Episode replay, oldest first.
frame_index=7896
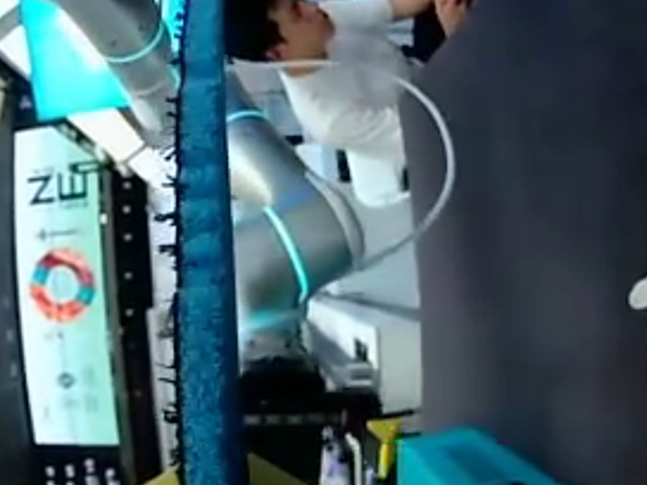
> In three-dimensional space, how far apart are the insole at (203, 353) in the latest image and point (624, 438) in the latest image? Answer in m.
roughly 0.51 m
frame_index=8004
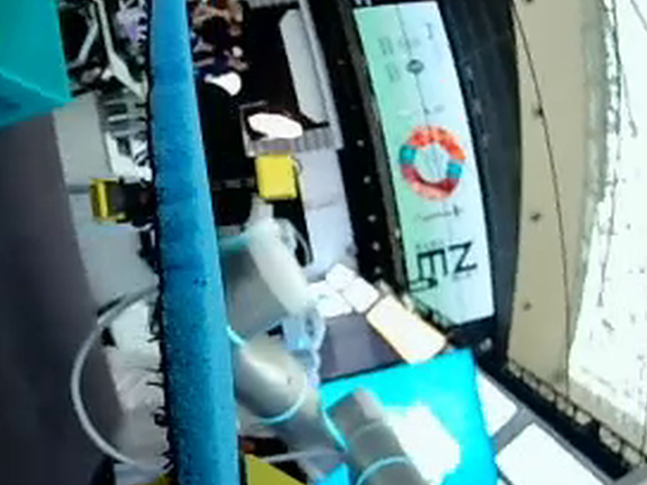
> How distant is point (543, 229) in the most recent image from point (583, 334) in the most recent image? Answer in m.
roughly 1.40 m
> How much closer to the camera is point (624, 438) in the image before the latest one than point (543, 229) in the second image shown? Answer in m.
5.61 m
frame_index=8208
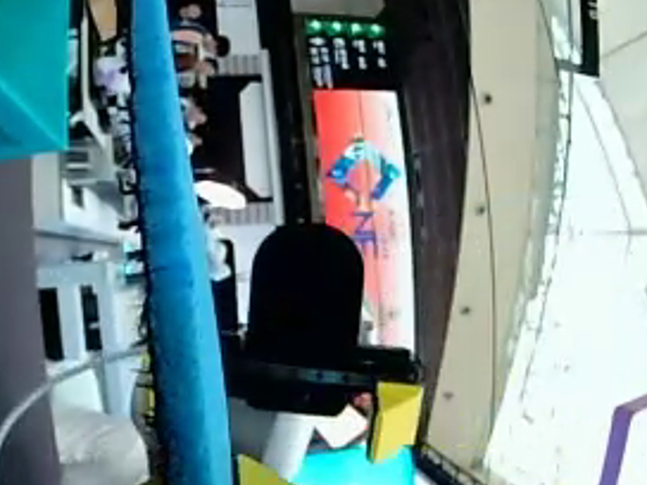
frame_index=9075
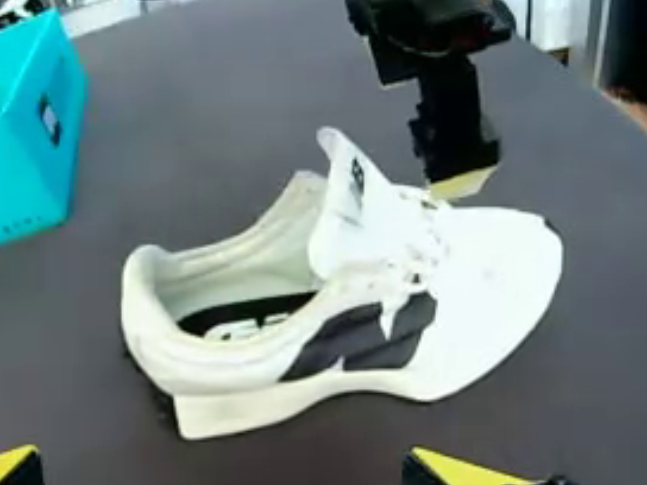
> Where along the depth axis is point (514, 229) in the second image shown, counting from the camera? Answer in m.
roughly 6.56 m
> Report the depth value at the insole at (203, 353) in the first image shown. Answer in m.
roughly 0.06 m
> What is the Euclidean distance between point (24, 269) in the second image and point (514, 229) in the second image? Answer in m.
roughly 6.64 m
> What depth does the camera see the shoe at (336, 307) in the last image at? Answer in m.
roughly 0.25 m
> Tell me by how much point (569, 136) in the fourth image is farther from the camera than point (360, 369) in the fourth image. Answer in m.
roughly 0.20 m
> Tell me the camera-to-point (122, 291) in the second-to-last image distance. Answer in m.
roughly 2.05 m
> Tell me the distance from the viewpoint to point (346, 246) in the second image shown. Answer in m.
roughly 7.73 m
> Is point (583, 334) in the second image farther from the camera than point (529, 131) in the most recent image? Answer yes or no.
yes
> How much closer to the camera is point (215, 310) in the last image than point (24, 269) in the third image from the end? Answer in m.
0.39 m
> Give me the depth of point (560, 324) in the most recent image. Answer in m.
roughly 0.34 m
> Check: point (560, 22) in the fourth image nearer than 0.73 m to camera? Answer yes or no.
no
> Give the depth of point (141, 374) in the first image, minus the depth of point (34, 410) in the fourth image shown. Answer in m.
6.57 m
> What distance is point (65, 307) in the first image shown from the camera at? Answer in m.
roughly 6.46 m
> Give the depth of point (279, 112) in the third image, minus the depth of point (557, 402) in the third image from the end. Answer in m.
1.91 m
